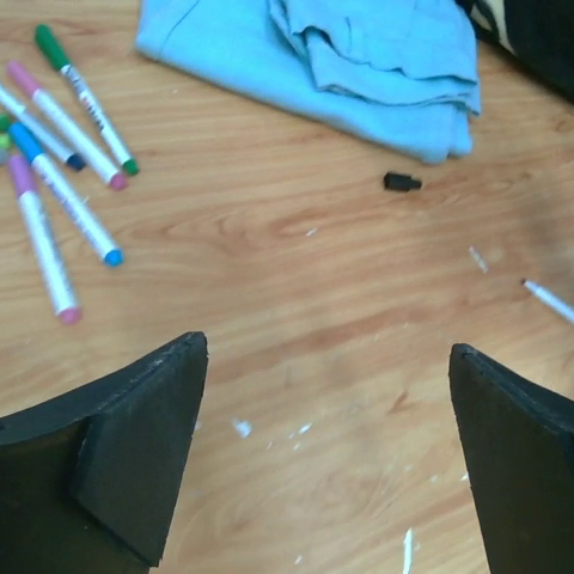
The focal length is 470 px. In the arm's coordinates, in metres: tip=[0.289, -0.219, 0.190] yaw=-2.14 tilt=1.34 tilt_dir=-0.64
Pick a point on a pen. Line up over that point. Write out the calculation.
Pen: at (84, 218)
Where the gripper would land: (244, 434)
Gap right in the picture: about -0.123 m
Gap up in the picture: about 0.128 m
Picture right, in the arm's axes = (cos(yaw), sin(yaw)) = (cos(-2.14), sin(-2.14)) = (-0.539, -0.842)
Picture up, in the arm's axes = (-sin(yaw), cos(yaw)) = (0.842, -0.539)
Move = gap right * picture right + gap up * picture up = -0.123 * (-0.539, -0.842) + 0.128 * (0.842, -0.539) = (0.174, 0.035) m
Goal = tip + move = (0.289, -0.219) + (0.174, 0.035) = (0.463, -0.184) m
Length of the move = sqrt(0.174^2 + 0.035^2) = 0.177 m
Lined up before moving (within 0.02 m)? 0.177 >= 0.02, so no
